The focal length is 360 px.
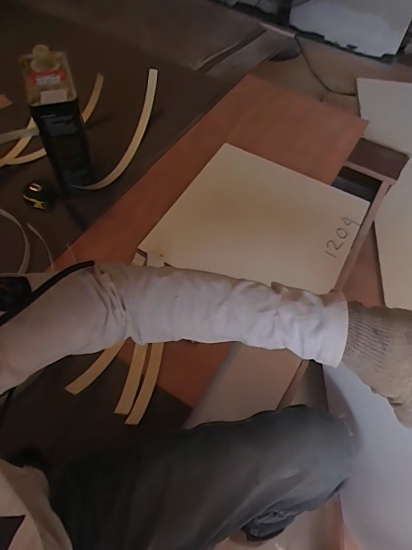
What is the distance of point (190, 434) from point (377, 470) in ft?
0.965

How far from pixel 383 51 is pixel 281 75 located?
1.694 ft

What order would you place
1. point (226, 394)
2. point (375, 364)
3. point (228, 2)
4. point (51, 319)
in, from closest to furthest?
point (51, 319), point (375, 364), point (226, 394), point (228, 2)

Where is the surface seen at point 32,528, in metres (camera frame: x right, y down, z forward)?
(-0.158, 0.230, 0.329)

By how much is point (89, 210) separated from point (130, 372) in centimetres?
42.2

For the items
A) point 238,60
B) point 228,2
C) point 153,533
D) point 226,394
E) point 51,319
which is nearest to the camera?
point 51,319

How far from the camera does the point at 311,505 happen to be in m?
0.454

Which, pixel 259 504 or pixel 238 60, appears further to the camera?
pixel 238 60

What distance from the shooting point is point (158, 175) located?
2.989 ft

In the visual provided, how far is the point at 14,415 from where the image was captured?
530mm

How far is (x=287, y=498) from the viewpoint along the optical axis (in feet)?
1.451

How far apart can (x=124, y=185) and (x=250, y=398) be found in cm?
56.2

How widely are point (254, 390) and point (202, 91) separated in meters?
0.867

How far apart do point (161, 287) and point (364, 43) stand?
6.582ft

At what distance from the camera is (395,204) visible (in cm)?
101.5

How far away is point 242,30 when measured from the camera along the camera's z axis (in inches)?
52.73

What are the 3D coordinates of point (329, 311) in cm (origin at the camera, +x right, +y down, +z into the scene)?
(11.9, 3.5, 34.8)

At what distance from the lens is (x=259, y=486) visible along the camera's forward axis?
42.1 cm

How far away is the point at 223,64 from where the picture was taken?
1.147m

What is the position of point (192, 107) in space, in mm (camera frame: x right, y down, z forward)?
(-38, -477, 1032)

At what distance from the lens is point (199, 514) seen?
41.6cm

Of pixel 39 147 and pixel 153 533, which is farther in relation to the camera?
pixel 39 147

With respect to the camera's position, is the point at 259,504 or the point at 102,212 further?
the point at 102,212
